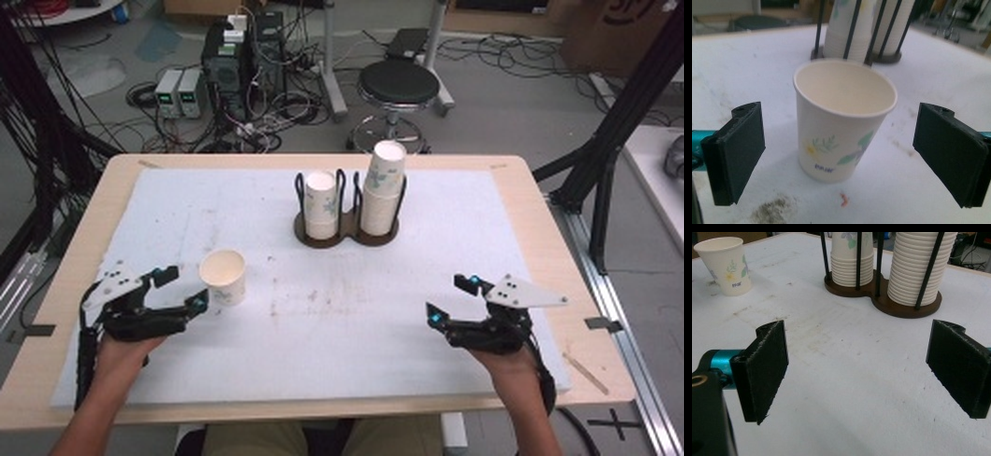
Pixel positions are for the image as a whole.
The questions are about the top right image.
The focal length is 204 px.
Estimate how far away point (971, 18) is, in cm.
380.9
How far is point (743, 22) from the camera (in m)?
1.11
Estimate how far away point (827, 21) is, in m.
2.54
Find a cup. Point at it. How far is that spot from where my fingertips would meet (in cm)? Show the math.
Where the fingertips would meet: at (838, 125), depth ≈ 11.4 cm
Cup: at (844, 122), depth ≈ 11.9 cm
Ahead = object depth - fingertip depth = 11.9 - 11.4 = 0.5 cm
Right of the fingertips ≈ 0.4 cm
Down from the fingertips ≈ -0.1 cm
Total distance = sqrt(ahead^2 + right^2 + down^2) = sqrt(0.5^2 + 0.4^2 + (-0.1)^2) = 0.6 cm
